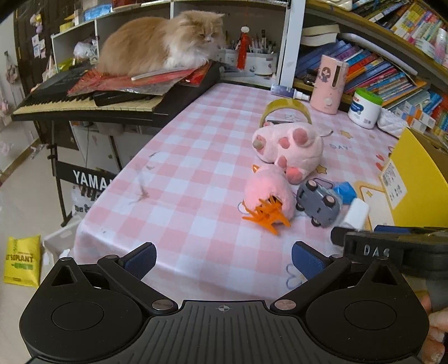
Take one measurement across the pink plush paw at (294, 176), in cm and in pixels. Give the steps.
Physical size ~ 2.4 cm
Endpoints: (294, 167), (294, 184)
Apparent size = 184 - 167 = 17 px
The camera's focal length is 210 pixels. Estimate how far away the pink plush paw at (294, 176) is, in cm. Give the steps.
Distance from the camera = focal length * physical size / apparent size = 210 * 2.4 / 17 = 29.6 cm
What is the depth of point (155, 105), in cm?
42.4
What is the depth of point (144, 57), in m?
0.455
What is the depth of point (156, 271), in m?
0.204
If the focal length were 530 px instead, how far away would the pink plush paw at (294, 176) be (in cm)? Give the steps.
Distance from the camera = focal length * physical size / apparent size = 530 * 2.4 / 17 = 74.8 cm
